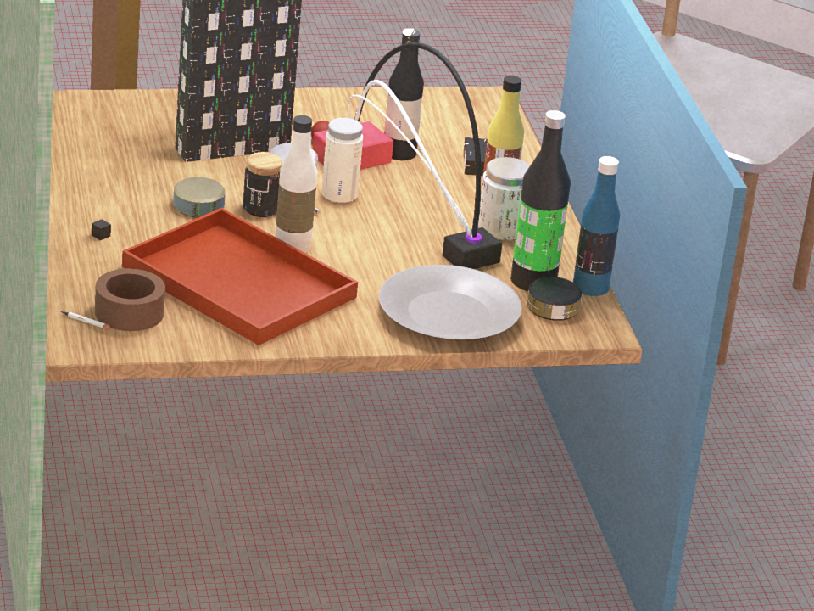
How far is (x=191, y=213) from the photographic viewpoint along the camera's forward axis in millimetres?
4502

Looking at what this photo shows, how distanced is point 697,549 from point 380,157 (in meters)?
0.906

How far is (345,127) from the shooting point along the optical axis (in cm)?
453.7

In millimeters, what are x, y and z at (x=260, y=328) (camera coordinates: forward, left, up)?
(4174, 223, -36)

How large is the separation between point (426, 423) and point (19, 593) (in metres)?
1.001

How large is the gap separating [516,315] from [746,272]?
5.124 ft

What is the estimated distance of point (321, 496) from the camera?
4.915 m

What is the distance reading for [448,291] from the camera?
4370 millimetres

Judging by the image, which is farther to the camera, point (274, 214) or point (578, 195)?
point (578, 195)

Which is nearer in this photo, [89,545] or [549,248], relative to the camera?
[549,248]

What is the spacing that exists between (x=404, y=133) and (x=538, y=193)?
1.561 ft

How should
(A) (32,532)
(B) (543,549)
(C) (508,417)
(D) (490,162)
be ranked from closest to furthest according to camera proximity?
(A) (32,532)
(D) (490,162)
(B) (543,549)
(C) (508,417)

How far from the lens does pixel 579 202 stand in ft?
16.355

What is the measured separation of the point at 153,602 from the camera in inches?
181.25

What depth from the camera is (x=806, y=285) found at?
5.727 m

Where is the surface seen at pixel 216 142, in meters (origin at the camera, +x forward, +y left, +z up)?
(4.674, 0.325, 0.279)

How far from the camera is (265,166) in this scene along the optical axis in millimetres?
4484

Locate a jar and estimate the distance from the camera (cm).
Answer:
(342, 160), 454.5 cm
